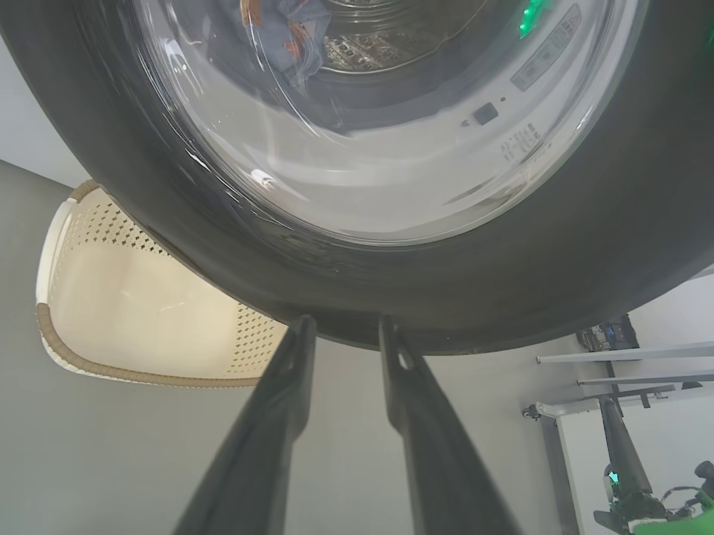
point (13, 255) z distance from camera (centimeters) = 38.9
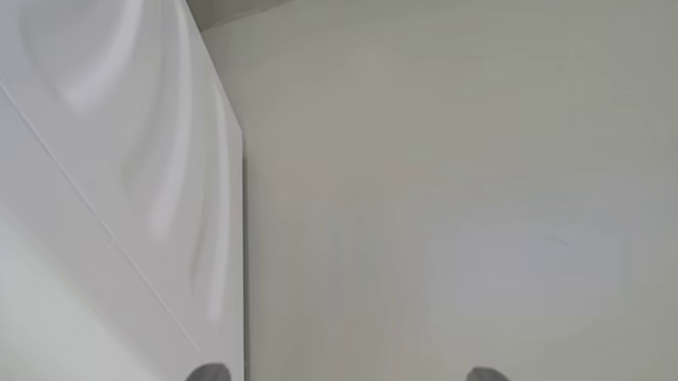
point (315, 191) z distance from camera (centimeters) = 57.4
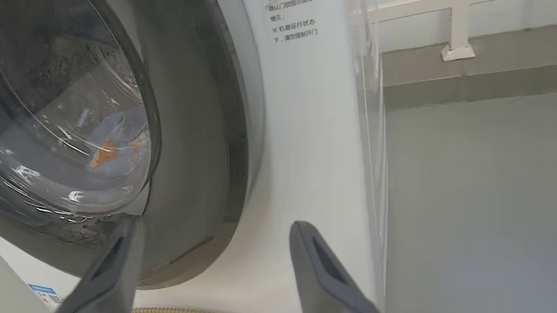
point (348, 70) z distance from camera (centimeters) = 24.8
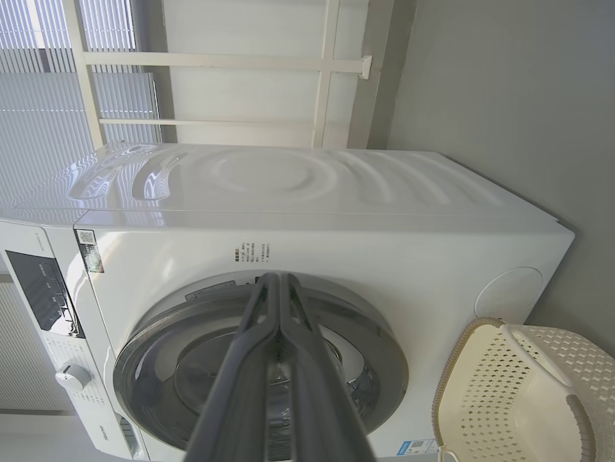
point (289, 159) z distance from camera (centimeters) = 61.0
